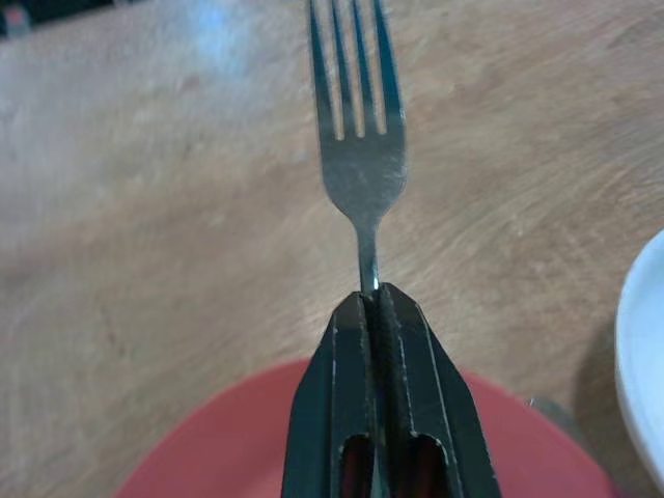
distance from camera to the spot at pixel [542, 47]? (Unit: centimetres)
29.0
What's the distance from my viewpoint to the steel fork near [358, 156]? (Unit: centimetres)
11.3
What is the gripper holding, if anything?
The gripper is holding a metal fork by its handle.
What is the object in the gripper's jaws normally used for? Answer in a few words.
Picking up and eating food
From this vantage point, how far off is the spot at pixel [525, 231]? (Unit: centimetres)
21.8
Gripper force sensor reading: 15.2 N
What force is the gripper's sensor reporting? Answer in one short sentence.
The gripper's force sensor reads 15.2 N.
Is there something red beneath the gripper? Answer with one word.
Yes
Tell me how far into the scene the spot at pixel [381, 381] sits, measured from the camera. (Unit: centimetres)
8.1
